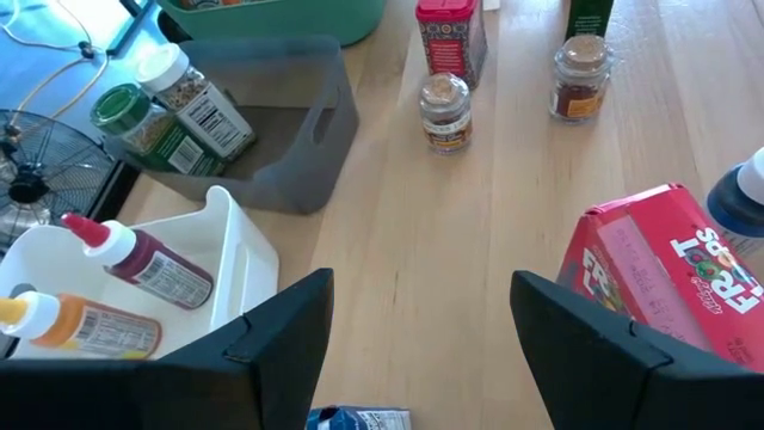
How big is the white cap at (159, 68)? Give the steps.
Actual size ≈ 4.3 cm
Edge pixels: (142, 86), (180, 49)
Apparent size = sqrt((180 - 142)^2 + (86 - 49)^2) = 53 px
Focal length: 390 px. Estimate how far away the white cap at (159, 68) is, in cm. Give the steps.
Depth = focal length * actual size / apparent size = 390 * 4.3 / 53 = 31.6 cm
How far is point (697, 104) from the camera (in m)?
0.296
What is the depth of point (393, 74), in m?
0.401
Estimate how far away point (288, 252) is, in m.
0.329
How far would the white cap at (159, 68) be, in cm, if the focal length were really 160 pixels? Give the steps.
Depth = focal length * actual size / apparent size = 160 * 4.3 / 53 = 13.0 cm
